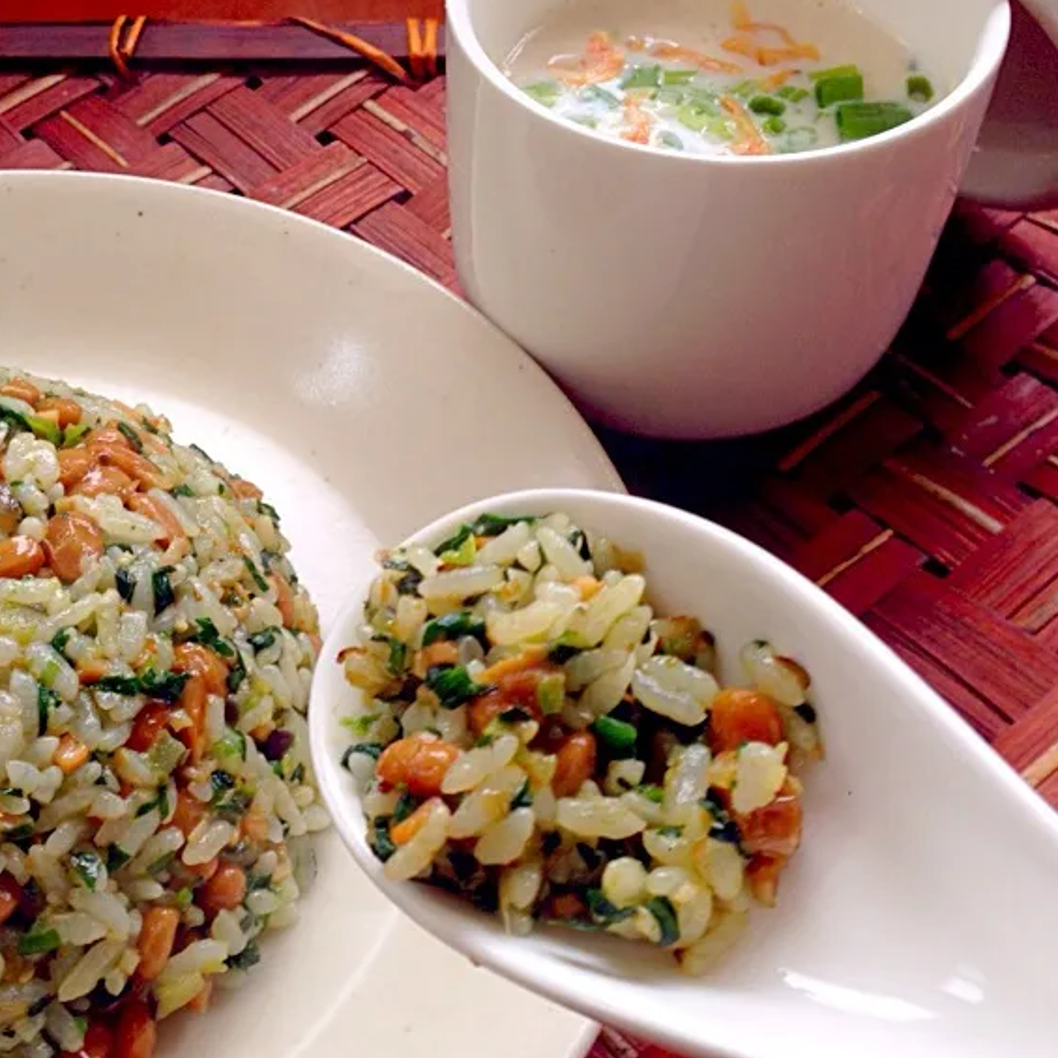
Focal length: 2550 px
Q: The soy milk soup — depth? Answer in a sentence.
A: Seen from the camera, the soy milk soup lies at a depth of 0.355 m.
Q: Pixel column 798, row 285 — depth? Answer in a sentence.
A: Seen from the camera, pixel column 798, row 285 lies at a depth of 0.324 m.
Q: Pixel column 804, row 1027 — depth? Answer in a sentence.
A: Seen from the camera, pixel column 804, row 1027 lies at a depth of 0.260 m.
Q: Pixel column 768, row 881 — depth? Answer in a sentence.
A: Seen from the camera, pixel column 768, row 881 lies at a depth of 0.268 m.
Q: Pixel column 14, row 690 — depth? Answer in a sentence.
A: Seen from the camera, pixel column 14, row 690 lies at a depth of 0.298 m.
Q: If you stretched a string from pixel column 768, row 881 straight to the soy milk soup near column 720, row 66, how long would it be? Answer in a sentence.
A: Going straight from pixel column 768, row 881 to the soy milk soup near column 720, row 66 covers 0.134 m.
